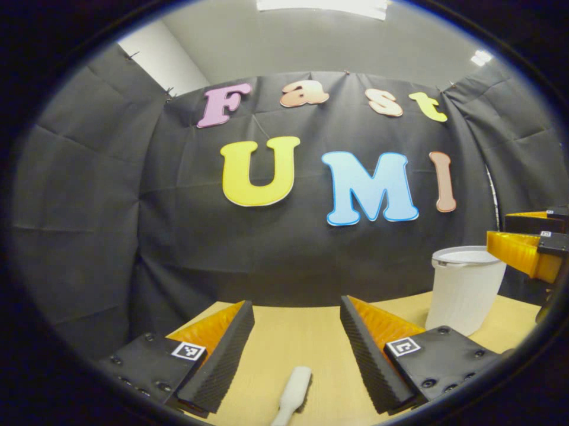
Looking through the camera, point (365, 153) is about 82.8 cm away.
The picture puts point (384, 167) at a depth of 79.5 cm.
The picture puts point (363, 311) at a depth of 11.1 cm.
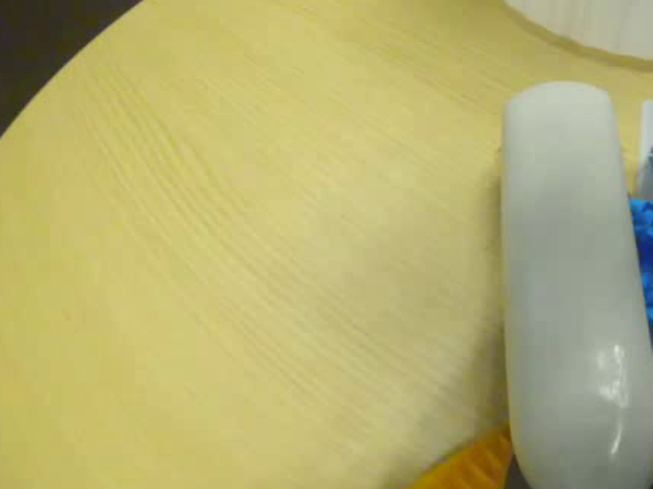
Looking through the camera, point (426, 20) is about 27.1 cm away.
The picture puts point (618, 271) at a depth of 11.2 cm.
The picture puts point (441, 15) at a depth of 26.8 cm.
